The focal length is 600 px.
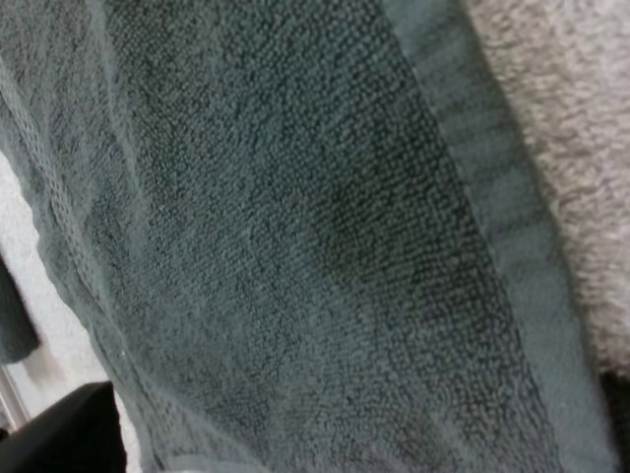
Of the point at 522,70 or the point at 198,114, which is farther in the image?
the point at 198,114

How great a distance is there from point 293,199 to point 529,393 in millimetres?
57

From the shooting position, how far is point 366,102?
3.88 inches

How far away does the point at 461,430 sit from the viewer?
11.4cm

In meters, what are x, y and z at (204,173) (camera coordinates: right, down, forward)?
(-0.028, -0.017, 0.145)

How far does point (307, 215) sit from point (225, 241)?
0.117ft

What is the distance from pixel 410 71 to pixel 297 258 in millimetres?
54

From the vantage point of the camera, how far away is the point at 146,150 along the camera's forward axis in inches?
6.25

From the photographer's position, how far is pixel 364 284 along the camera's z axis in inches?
4.64

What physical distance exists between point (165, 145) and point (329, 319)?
0.204 ft

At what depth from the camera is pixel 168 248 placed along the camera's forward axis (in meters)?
0.173

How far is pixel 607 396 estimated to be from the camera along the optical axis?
94 mm

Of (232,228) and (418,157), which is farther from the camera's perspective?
(232,228)

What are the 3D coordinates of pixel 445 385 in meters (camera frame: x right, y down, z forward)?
(0.023, 0.026, 0.112)

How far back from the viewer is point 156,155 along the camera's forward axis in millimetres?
157

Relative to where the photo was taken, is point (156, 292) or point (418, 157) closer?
point (418, 157)

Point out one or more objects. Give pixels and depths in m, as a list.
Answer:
- mat (570, 119): 0.085 m

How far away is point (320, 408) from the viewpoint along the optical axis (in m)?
0.146
